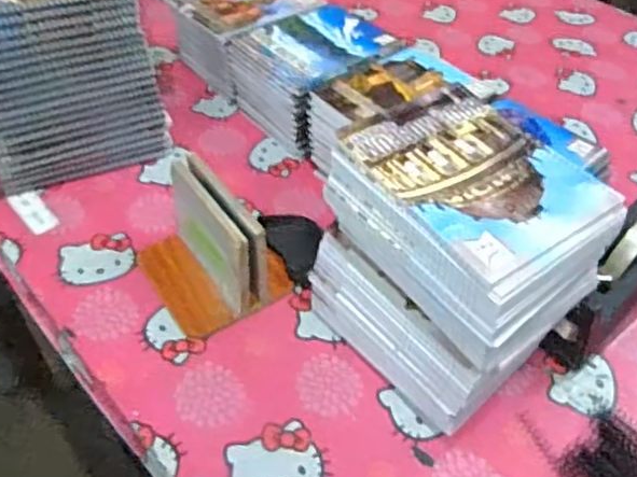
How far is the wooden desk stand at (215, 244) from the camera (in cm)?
66.0
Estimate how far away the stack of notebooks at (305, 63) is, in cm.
91.0
